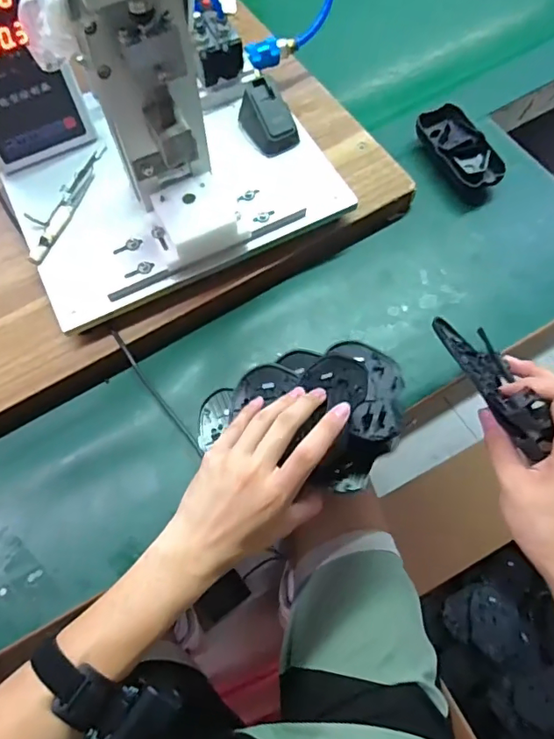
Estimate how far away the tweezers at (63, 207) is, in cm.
50.4
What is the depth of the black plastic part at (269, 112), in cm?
50.6
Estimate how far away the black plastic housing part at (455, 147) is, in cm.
53.9
